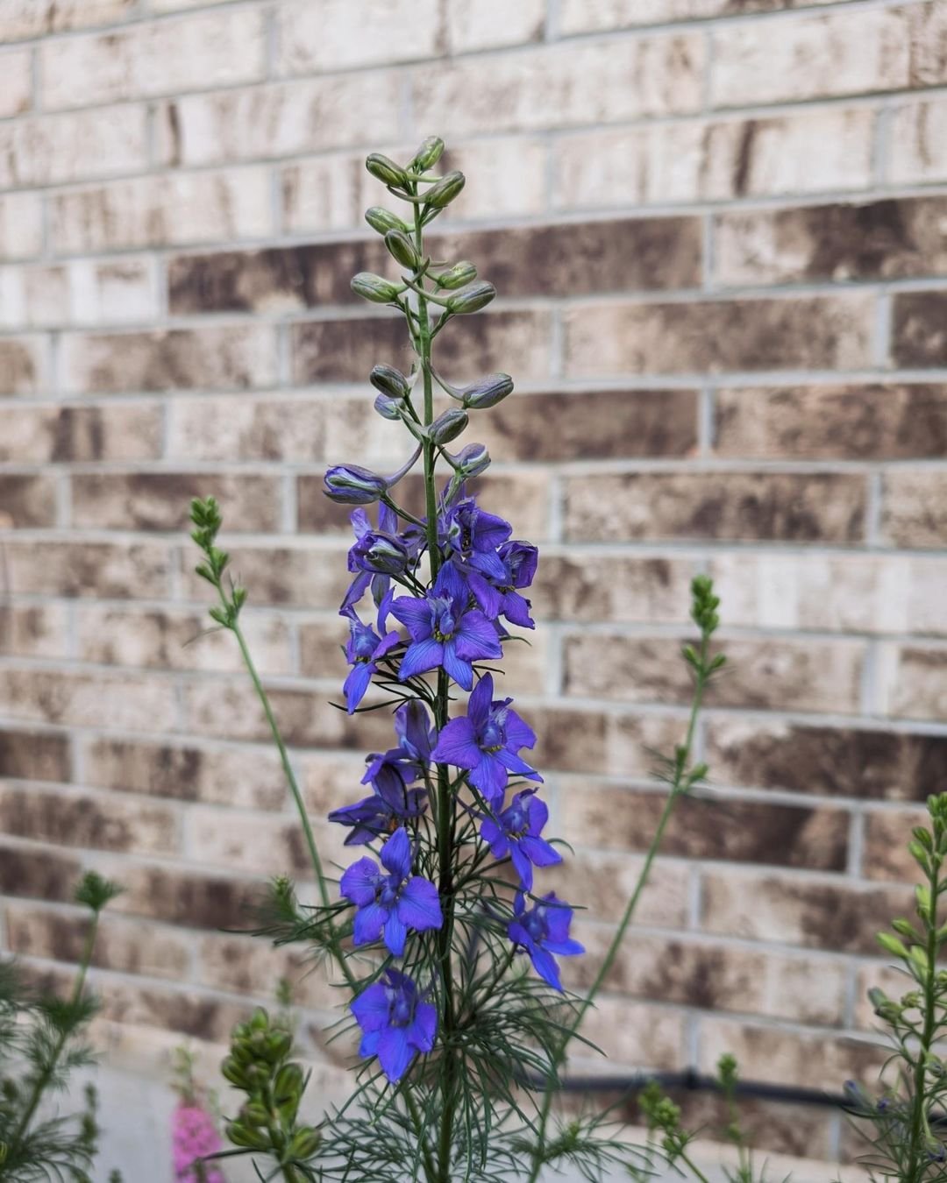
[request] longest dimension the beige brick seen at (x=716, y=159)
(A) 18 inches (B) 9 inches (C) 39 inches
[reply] (B) 9 inches
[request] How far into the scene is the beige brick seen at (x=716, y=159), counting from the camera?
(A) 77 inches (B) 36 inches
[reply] (B) 36 inches
